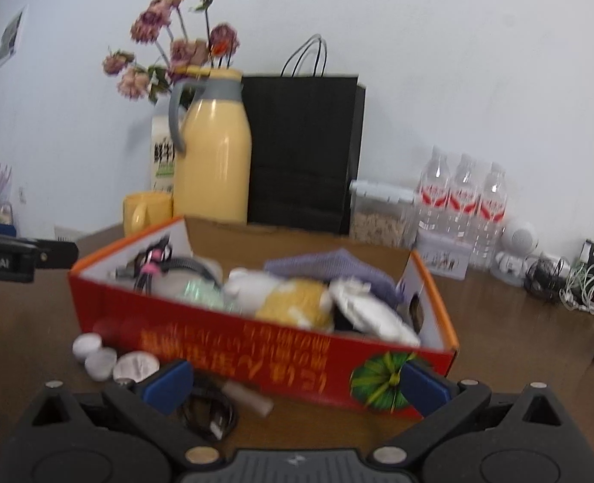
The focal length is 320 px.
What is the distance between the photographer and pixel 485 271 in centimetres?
59.4

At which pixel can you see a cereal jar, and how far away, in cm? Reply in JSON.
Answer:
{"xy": [378, 213], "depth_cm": 55.1}

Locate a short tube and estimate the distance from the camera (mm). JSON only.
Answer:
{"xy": [248, 397], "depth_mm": 215}

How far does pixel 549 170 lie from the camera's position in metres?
0.521

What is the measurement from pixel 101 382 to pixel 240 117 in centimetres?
46.0

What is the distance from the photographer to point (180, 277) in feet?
1.033

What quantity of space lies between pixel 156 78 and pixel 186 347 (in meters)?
0.658

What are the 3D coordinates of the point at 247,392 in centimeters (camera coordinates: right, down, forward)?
(-3.8, 11.3, 22.0)

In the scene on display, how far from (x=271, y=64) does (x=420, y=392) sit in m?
0.751

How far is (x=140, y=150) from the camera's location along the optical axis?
0.858 metres

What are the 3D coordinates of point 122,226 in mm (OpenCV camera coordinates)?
(-372, -43, 616)

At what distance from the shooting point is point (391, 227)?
545 millimetres

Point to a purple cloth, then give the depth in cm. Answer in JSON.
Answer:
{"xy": [331, 264], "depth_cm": 27.0}

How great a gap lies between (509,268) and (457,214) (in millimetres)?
165

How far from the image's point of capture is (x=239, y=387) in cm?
22.5

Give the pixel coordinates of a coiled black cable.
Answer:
(208,416)

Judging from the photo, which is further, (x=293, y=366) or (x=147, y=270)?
(x=147, y=270)

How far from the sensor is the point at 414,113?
60.3 centimetres

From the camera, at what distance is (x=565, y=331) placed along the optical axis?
369 millimetres

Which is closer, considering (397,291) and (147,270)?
(147,270)

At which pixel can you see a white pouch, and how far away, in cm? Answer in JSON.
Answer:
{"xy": [365, 311], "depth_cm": 24.3}

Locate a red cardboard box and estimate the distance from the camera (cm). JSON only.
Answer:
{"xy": [253, 341], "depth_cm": 21.0}
